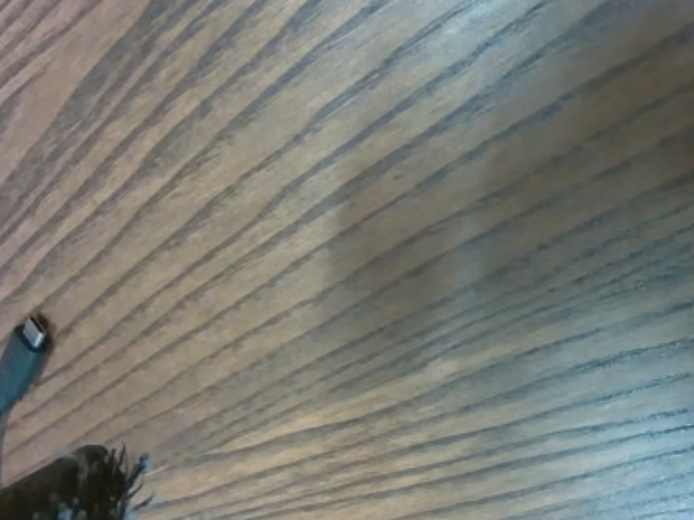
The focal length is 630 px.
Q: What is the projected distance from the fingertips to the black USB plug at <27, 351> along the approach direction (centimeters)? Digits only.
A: 10.0
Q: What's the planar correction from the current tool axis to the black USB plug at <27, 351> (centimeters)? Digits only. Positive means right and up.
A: [-13.7, -4.3]
